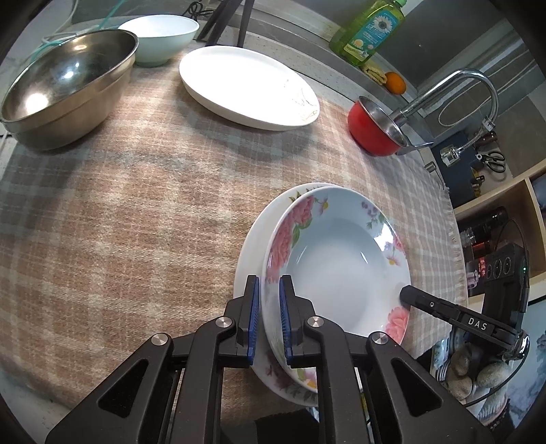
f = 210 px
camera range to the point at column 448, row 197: 48 cm.
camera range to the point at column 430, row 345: 26 cm.
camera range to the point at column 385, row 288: 19 cm.
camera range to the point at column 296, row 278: 16 cm.
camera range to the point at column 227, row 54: 22 cm.
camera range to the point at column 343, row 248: 19 cm.
